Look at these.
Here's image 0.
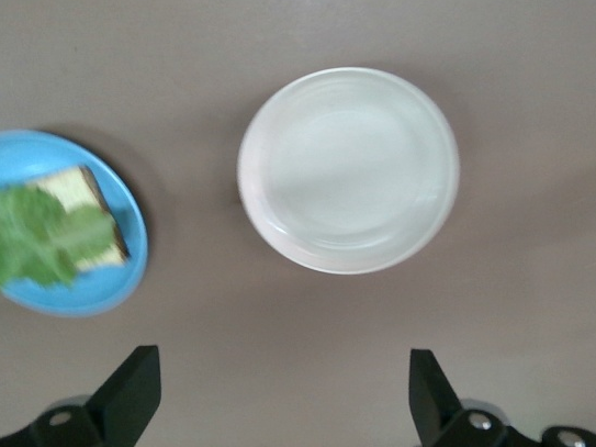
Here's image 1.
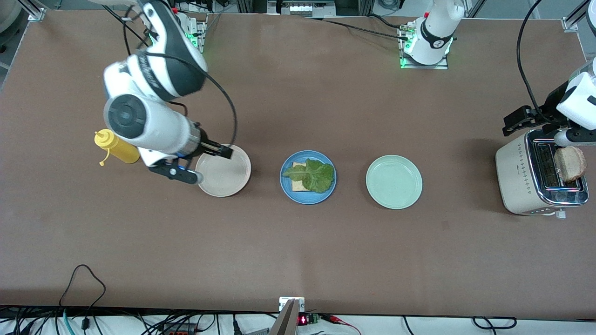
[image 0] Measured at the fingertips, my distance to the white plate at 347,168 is 26.5 cm.
